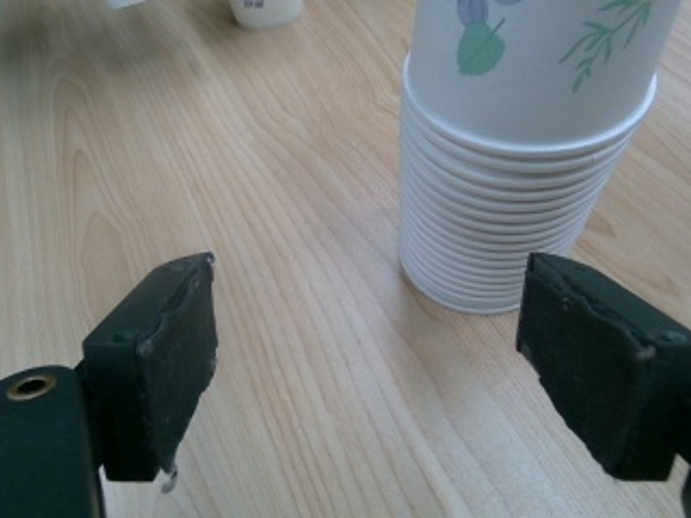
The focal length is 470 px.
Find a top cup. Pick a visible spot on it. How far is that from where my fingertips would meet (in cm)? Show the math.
Where the fingertips would meet: at (366, 294), depth ~ 11.2 cm
Top cup: at (532, 70), depth ~ 10.8 cm
Ahead = object depth - fingertip depth = 10.8 - 11.2 = -0.4 cm
Right of the fingertips ~ 3.8 cm
Down from the fingertips ~ -5.2 cm
Distance = sqrt(ahead**2 + right**2 + down**2) = sqrt((-0.4)**2 + 3.8**2 + (-5.2)**2) = 6.5 cm
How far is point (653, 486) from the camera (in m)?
0.159
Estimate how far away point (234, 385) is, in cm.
19.6
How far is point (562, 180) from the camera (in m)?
0.133
